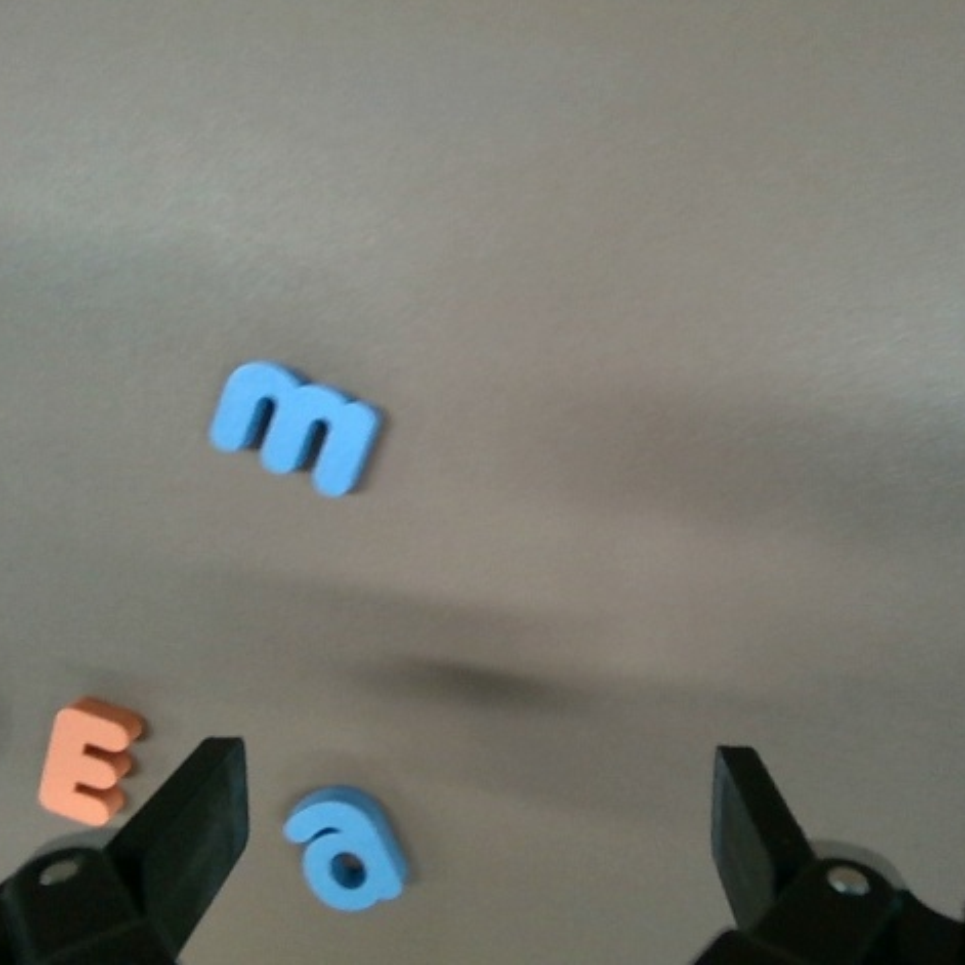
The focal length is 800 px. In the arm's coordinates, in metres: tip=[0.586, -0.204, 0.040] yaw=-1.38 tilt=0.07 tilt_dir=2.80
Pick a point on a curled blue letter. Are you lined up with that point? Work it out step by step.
Curled blue letter: pixel (353, 863)
Going straight down, the gripper lands at: (498, 690)
Offset right in the picture ≈ -0.043 m
Offset up in the picture ≈ -0.052 m
Picture right, in the arm's axes = (cos(yaw), sin(yaw)) = (cos(-1.38), sin(-1.38)) = (0.190, -0.982)
Picture up, in the arm's axes = (-sin(yaw), cos(yaw)) = (0.982, 0.190)
Move = offset right × picture right + offset up × picture up = -0.043 × (0.190, -0.982) + (-0.052) × (0.982, 0.190) = (-0.059, 0.032) m
Goal = tip + move = (0.586, -0.204) + (-0.059, 0.032) = (0.527, -0.172) m
Distance to move = √((-0.059)² + 0.032²) = 0.067 m
Lined up (within 0.02 m)? 0.067 ≥ 0.02, so no
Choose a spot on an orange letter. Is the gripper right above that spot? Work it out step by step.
Orange letter: pixel (95, 730)
Going straight down, the gripper lands at: (498, 690)
Offset right in the picture ≈ -0.108 m
Offset up in the picture ≈ -0.009 m
Picture right, in the arm's axes = (cos(yaw), sin(yaw)) = (cos(-1.38), sin(-1.38)) = (0.190, -0.982)
Picture up, in the arm's axes = (-sin(yaw), cos(yaw)) = (0.982, 0.190)
Move = offset right × picture right + offset up × picture up = -0.108 × (0.190, -0.982) + (-0.009) × (0.982, 0.190) = (-0.029, 0.104) m
Goal = tip + move = (0.586, -0.204) + (-0.029, 0.104) = (0.557, -0.100) m
Distance to move = √((-0.029)² + 0.104²) = 0.108 m
Lined up (within 0.02 m)? 0.108 ≥ 0.02, so no
